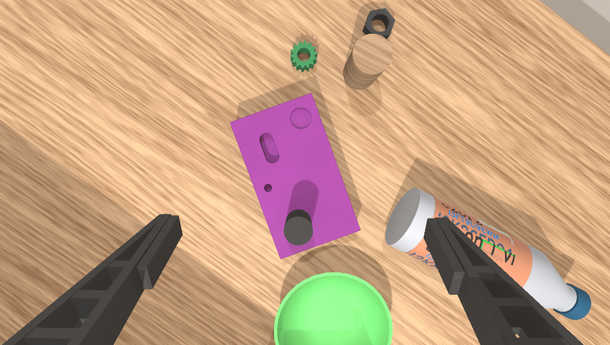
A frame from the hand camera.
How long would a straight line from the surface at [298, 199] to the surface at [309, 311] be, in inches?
4.8 inches.
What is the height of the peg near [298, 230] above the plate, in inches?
1.5 inches.
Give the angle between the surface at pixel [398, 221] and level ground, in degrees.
90 degrees.
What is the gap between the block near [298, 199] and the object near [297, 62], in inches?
1.0 inches.
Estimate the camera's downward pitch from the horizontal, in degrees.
88 degrees.
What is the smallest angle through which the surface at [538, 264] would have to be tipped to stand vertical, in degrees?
56 degrees.
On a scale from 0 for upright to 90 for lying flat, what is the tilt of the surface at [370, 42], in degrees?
90 degrees.
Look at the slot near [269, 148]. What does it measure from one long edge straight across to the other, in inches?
0.5 inches.
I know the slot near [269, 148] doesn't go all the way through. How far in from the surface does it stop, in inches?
0.4 inches.
